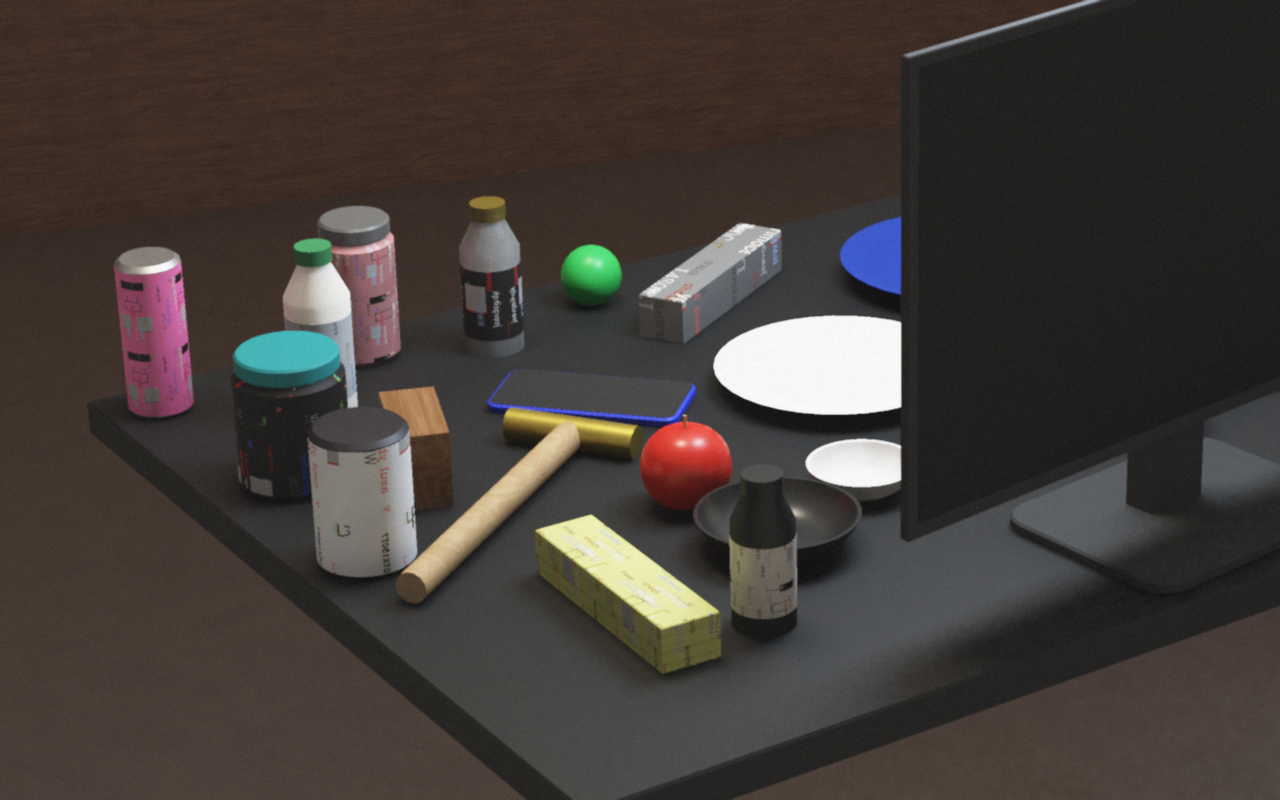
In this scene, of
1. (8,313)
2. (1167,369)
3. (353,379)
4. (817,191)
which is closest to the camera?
(1167,369)

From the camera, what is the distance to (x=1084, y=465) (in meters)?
2.39

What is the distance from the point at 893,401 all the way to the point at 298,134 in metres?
3.26

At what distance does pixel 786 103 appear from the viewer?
602.6 cm

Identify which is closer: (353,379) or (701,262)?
(353,379)

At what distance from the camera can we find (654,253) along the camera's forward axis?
555.5cm

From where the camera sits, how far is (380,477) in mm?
2400

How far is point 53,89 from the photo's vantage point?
222.20 inches

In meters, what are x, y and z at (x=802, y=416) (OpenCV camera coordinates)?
(0.131, 0.013, 2.677)

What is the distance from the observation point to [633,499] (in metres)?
2.54

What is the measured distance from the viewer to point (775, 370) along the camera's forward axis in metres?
2.75

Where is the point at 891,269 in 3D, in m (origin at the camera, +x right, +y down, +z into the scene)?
(0.223, -0.116, 2.950)

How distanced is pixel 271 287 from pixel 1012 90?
335.7 centimetres

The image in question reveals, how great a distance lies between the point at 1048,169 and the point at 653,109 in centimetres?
371.8

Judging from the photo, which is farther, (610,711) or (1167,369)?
(1167,369)

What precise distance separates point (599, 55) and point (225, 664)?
1.93 metres

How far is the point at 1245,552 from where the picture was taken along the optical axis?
2.41 metres

